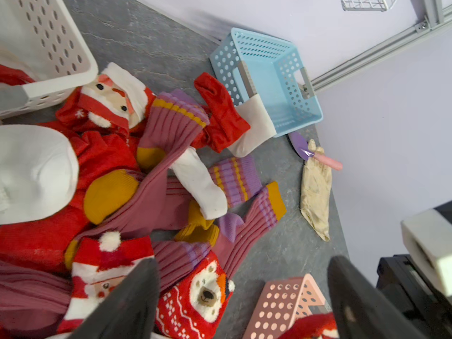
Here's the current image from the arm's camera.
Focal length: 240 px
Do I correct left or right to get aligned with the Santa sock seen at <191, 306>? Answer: left
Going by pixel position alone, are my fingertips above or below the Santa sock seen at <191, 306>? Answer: above
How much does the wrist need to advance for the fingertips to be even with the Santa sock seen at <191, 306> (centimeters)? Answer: 9.9 cm
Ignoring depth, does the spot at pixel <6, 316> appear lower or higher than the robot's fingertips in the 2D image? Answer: lower
